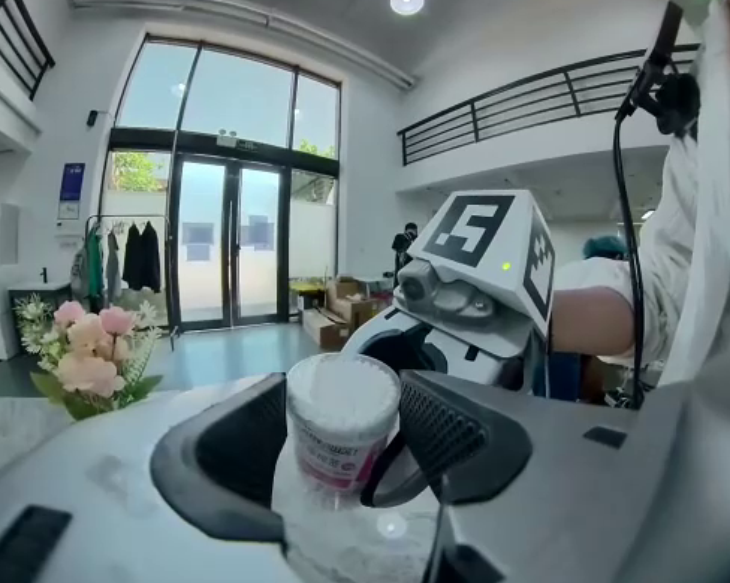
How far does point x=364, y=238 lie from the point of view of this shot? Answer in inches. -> I'd say 150 inches.
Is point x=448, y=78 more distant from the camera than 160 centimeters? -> yes
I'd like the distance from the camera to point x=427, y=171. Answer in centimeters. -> That's 355 centimeters.
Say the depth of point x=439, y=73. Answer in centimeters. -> Estimated at 305 centimeters.
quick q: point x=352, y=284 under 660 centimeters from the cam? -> yes
